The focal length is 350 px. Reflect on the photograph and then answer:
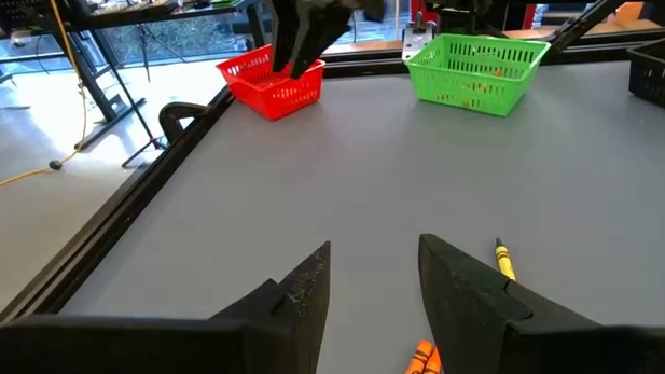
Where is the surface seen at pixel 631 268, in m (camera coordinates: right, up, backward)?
(0.220, -0.060, -0.251)

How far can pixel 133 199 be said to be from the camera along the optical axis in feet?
1.244

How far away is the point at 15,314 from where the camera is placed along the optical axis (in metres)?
0.279

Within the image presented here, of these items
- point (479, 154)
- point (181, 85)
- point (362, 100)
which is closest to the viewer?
point (479, 154)

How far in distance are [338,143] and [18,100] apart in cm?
409.3

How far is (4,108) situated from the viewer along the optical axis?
10.456 feet

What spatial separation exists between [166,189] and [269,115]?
0.172m

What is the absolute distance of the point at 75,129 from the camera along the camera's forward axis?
263.0 cm

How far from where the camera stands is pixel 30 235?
1721 millimetres

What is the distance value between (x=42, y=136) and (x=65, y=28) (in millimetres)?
1209

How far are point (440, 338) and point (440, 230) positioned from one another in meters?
0.230

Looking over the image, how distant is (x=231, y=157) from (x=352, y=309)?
10.65 inches

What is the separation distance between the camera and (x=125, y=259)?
33.0 cm

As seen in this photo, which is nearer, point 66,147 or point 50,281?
point 50,281

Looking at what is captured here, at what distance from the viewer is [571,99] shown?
0.443m

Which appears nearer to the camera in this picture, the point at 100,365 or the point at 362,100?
the point at 100,365

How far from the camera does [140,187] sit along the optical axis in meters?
0.397

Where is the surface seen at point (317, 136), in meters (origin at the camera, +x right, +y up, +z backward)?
(-0.020, 0.066, -0.459)

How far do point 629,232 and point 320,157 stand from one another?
11.84 inches

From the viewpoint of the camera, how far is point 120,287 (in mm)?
305

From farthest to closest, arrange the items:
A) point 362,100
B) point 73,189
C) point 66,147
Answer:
point 66,147, point 73,189, point 362,100

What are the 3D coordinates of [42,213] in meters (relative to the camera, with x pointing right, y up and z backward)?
(-1.551, -0.144, -1.854)
